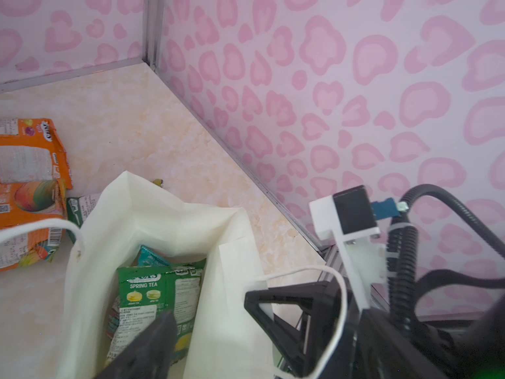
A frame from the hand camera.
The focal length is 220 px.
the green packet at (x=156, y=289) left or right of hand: left
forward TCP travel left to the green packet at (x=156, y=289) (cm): 13.7
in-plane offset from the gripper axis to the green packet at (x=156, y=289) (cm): left by 14.2 / down by 13.8
